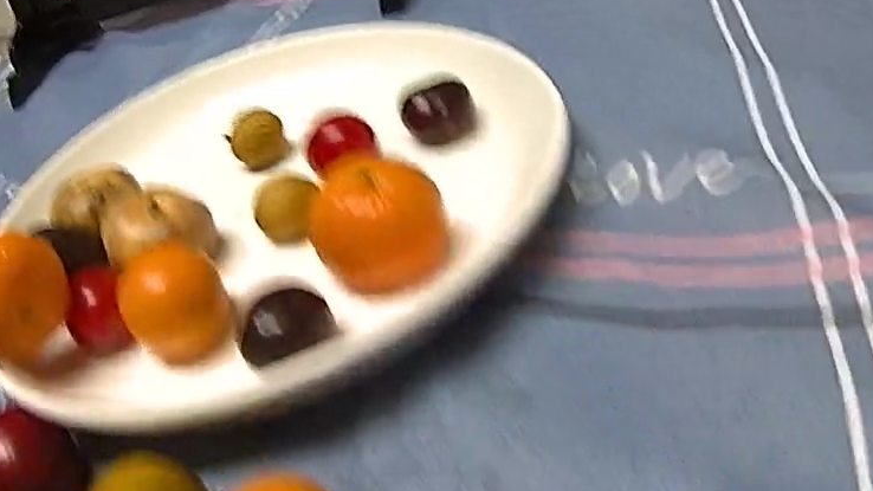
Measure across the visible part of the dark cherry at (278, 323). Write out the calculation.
Actual size ~ 2.9 cm
Edges: (239, 340), (327, 304)
Apparent size = sqrt((327 - 239)**2 + (340 - 304)**2) = 95 px
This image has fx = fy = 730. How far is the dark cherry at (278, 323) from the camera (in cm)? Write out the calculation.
Distance from the camera = focal length * actual size / apparent size = 730 * 2.9 / 95 = 22.3 cm
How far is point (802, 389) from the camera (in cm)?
19.8
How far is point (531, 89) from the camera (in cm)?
28.8
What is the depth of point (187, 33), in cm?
50.1
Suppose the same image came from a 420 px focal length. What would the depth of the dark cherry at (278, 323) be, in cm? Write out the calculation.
Distance from the camera = focal length * actual size / apparent size = 420 * 2.9 / 95 = 12.8 cm
